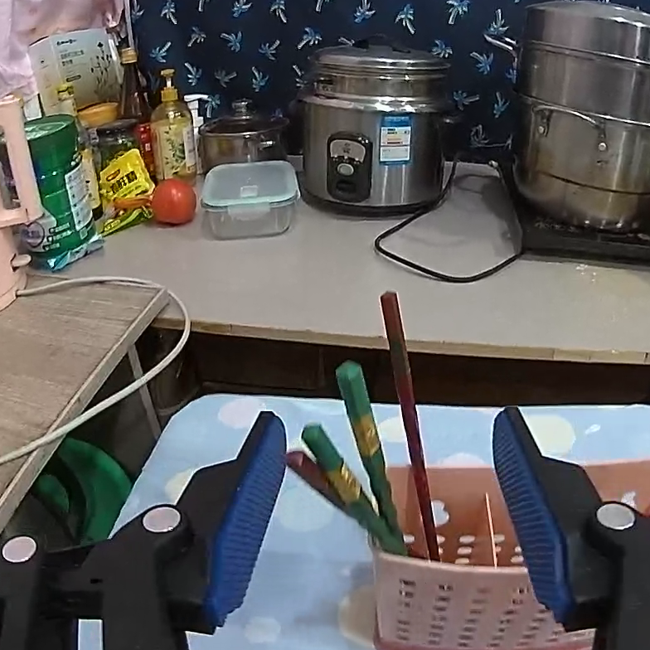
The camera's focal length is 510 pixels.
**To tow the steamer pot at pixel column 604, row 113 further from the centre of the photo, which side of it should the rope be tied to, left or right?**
right

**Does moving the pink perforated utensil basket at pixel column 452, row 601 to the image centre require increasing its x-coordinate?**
no

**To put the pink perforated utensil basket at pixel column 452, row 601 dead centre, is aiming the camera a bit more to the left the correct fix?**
no

